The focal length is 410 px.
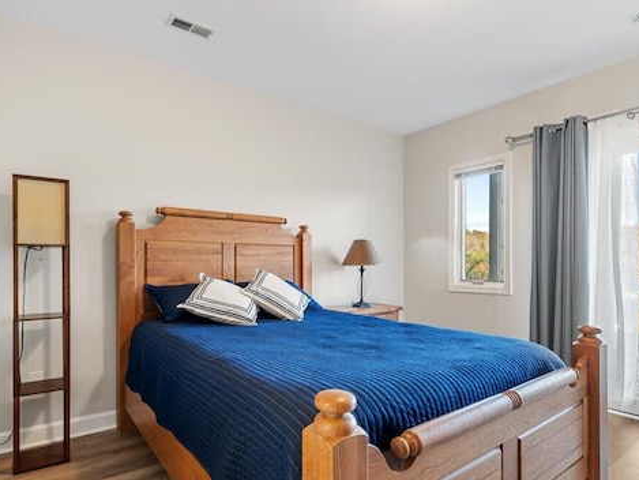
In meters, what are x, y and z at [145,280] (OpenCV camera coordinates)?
(-1.14, 0.27, 2.62)

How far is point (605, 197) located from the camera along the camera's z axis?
9.55 feet

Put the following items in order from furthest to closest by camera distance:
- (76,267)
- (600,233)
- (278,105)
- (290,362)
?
(278,105)
(600,233)
(76,267)
(290,362)

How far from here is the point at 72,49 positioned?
8.30 ft

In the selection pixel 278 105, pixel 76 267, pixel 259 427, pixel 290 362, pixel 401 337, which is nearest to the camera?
pixel 259 427

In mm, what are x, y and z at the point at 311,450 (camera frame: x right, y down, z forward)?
(-19, 445, 848)

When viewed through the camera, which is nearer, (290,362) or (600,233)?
(290,362)

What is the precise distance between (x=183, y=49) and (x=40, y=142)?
107 centimetres

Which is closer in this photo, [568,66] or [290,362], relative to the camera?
[290,362]

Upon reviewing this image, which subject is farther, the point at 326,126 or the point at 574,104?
the point at 326,126

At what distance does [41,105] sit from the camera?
239cm

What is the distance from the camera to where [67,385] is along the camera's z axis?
6.73 feet

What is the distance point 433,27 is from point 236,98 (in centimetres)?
153

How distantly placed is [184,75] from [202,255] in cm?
132

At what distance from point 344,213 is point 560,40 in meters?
2.04

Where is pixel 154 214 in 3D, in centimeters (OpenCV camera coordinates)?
(-114, -17, 278)

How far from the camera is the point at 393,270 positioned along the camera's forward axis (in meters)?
4.36

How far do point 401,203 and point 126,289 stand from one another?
117 inches

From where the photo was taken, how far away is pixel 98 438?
236 cm

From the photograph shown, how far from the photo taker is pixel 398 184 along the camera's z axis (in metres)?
4.48

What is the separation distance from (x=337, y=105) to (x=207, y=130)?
48.6 inches

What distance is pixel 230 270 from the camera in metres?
3.02

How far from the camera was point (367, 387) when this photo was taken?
3.73 ft
